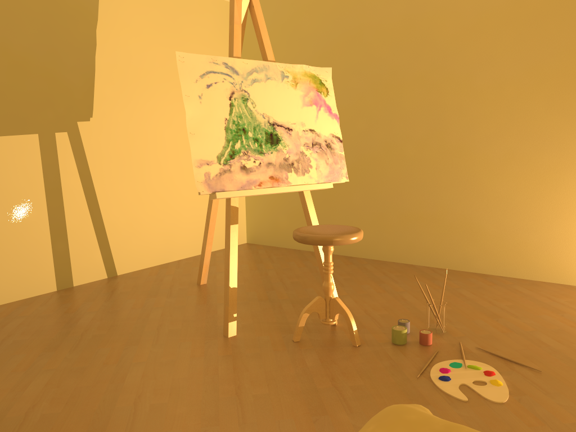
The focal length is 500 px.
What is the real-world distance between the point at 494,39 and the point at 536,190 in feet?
3.55

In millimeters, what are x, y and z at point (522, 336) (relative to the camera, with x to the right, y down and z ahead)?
(1172, 599, 2489)

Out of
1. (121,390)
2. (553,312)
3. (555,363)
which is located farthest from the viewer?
(553,312)

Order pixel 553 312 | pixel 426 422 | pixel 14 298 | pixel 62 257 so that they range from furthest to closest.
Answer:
pixel 62 257, pixel 14 298, pixel 553 312, pixel 426 422

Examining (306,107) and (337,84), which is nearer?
(306,107)

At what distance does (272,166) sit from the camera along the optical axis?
9.01 ft

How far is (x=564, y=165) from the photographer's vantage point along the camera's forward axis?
328 centimetres

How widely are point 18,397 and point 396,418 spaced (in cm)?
165

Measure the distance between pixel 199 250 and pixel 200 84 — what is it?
2.26m

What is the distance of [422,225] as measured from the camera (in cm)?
391

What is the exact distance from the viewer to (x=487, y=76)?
3.50 meters

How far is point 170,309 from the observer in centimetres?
302

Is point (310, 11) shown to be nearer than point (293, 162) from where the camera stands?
No

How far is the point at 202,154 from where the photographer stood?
2.49m

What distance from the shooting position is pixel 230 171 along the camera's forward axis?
8.46 ft

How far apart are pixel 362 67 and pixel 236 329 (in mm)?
2450

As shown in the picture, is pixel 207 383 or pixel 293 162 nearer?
pixel 207 383

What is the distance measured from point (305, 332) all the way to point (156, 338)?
2.53 feet

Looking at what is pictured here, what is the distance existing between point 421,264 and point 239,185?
1.97 metres

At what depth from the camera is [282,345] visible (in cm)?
243

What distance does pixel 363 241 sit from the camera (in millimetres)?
4247

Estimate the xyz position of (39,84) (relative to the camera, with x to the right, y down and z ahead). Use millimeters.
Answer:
(-1634, -862, 3275)

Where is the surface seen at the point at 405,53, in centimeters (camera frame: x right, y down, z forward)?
(90, -124, 382)
